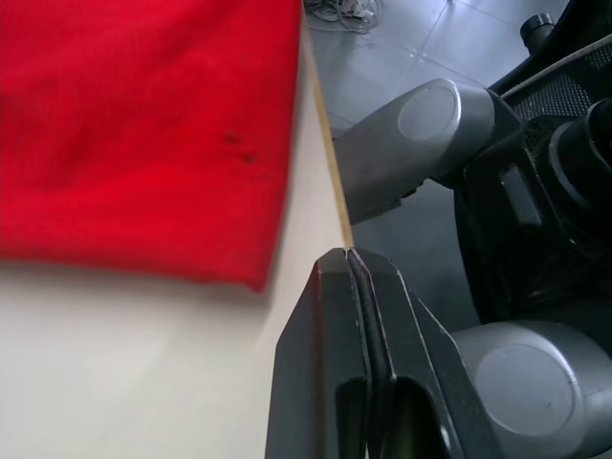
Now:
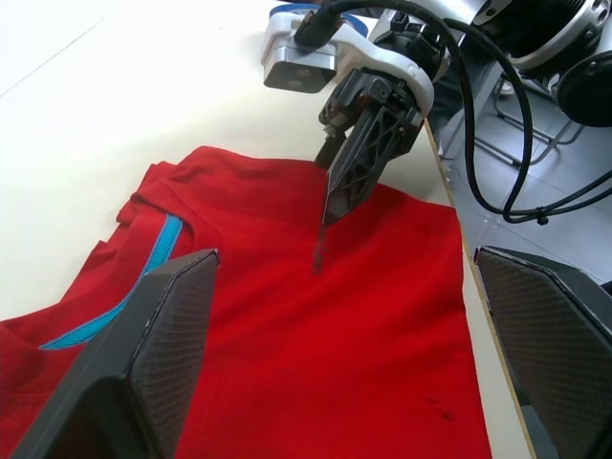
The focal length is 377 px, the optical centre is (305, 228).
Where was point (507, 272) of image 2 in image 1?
on the gripper
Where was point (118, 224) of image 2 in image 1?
out of view
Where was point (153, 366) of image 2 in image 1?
on the gripper
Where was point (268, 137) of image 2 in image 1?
out of view
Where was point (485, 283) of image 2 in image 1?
on the gripper
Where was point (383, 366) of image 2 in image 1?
[155, 78]
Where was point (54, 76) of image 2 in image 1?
out of view
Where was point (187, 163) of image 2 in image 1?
out of view
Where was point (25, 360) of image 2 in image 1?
out of view
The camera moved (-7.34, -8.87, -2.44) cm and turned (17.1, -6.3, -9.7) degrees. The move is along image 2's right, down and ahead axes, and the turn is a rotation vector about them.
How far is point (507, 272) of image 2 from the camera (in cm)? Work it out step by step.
In image 1: it moves with the camera, so can't triangulate
Depth by eye ≈ 8.8 cm
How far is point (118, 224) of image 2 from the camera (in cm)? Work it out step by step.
In image 1: out of view, so can't triangulate
Depth by eye ≈ 22.1 cm
